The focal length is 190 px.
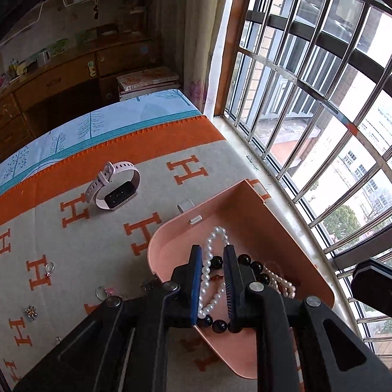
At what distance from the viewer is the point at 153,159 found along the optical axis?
0.27m

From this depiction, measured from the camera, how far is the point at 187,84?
609 mm

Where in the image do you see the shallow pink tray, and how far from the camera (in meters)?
[274,223], 0.184 meters

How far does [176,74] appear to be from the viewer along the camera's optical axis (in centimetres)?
69.1

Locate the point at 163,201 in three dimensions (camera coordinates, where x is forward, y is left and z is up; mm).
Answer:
(235, 43, -7)

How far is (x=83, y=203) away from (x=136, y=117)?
201 mm

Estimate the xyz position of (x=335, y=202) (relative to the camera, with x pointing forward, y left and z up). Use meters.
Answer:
(0.466, -0.438, -0.015)

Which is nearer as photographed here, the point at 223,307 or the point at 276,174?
the point at 223,307

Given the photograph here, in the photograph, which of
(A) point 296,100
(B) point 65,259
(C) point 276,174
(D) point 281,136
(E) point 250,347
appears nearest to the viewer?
(E) point 250,347

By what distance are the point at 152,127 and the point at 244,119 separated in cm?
63.5

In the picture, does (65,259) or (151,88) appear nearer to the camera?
(65,259)

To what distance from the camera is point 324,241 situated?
55.3 cm

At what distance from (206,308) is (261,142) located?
0.76 meters

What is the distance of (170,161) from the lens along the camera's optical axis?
0.888 ft

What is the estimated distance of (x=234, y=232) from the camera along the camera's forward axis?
0.21 m

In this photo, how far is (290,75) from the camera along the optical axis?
44.8 centimetres

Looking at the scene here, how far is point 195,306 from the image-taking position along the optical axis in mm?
70

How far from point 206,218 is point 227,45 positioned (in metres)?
0.78
